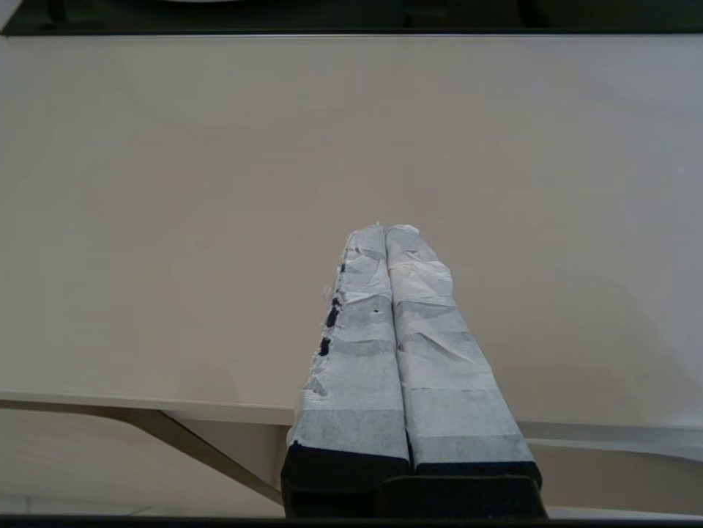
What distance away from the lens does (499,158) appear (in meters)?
0.293

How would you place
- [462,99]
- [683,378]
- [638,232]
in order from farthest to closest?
[462,99], [638,232], [683,378]

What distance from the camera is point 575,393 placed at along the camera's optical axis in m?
0.217

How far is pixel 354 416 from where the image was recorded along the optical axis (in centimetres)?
8.1

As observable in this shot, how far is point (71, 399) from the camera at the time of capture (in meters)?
0.225

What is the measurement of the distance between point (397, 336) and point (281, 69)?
11.67 inches

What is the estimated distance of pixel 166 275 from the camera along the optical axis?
25.8cm

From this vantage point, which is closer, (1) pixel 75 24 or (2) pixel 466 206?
(2) pixel 466 206

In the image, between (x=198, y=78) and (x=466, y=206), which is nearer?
(x=466, y=206)

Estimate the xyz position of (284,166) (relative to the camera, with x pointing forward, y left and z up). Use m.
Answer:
(0.296, 0.042, 0.060)

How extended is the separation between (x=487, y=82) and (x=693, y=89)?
0.444 feet

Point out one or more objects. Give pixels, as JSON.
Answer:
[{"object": "dark hob strip", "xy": [315, 18]}]

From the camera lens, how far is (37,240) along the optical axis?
0.274 metres

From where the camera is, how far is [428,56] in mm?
348

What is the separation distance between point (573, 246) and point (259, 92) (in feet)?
0.743

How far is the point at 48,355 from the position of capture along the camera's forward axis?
0.236 metres

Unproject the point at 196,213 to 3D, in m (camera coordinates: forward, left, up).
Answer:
(0.279, 0.091, 0.030)

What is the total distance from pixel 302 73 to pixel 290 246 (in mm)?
148
